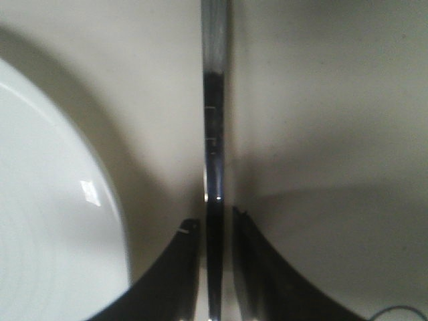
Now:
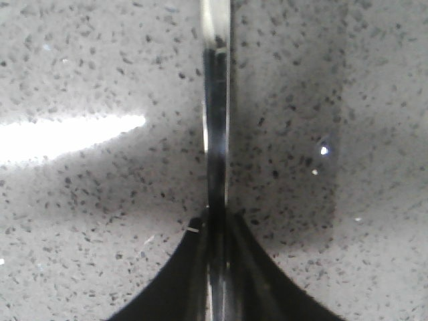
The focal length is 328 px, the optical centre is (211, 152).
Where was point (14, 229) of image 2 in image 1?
out of view
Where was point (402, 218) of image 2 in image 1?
out of view
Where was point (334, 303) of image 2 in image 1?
out of view
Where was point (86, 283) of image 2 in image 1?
out of view
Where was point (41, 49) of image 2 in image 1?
out of view
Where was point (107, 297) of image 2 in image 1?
out of view
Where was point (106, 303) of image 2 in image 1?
out of view
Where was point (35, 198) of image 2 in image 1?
out of view
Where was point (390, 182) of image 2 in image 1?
out of view
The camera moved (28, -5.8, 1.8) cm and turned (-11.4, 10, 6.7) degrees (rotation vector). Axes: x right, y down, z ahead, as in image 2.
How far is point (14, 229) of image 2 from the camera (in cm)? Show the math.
Match in image 1: out of view, so can't triangulate
Depth ≈ 11.8 cm
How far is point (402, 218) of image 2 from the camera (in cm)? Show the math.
Match in image 1: out of view, so can't triangulate
Depth ≈ 13.0 cm
